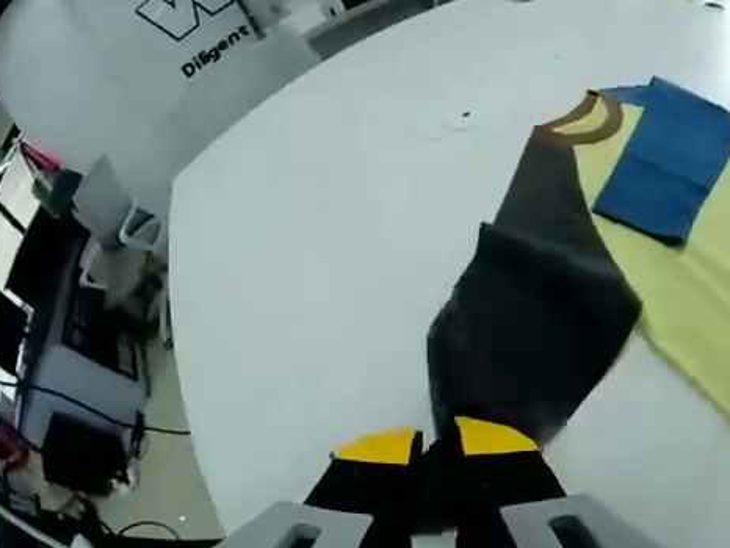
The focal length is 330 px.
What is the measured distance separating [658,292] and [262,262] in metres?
0.390

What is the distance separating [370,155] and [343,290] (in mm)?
191

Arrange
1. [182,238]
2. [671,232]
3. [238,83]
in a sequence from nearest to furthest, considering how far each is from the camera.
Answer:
[671,232]
[182,238]
[238,83]

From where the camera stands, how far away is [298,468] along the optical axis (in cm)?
22.9

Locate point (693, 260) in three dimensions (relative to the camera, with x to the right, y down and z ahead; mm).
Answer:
(247, -11, 160)

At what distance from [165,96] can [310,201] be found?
2.213m

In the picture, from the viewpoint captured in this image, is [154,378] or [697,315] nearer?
[697,315]

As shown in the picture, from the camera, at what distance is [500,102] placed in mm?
355

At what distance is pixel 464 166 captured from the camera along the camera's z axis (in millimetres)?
317

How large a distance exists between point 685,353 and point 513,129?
0.288 metres

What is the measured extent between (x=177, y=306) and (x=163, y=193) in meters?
2.061

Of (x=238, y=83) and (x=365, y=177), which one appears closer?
(x=365, y=177)

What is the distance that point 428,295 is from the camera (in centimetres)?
25.9

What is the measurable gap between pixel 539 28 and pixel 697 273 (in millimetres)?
579

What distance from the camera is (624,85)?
0.285m

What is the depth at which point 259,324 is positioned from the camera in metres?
0.328

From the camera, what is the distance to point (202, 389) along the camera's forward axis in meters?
0.322

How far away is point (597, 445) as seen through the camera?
14.6cm

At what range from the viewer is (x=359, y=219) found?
0.340 m

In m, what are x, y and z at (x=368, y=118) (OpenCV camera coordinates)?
(-0.001, -0.231, 0.458)

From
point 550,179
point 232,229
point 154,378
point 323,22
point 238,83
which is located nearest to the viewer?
point 550,179

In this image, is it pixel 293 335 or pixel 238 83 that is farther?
pixel 238 83

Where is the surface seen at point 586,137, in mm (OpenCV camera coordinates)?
(221, -144, 263)
